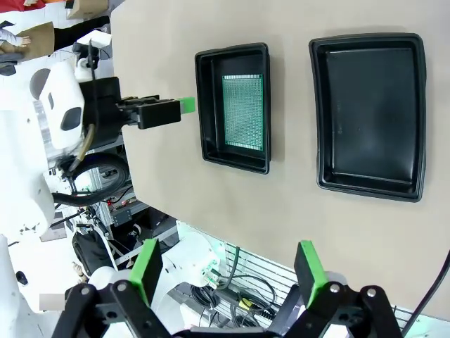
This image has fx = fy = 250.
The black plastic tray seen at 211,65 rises 0.03 m from the work surface.
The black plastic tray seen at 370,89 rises 0.03 m from the work surface.
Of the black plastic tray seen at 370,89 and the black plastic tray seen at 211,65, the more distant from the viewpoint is the black plastic tray seen at 211,65.
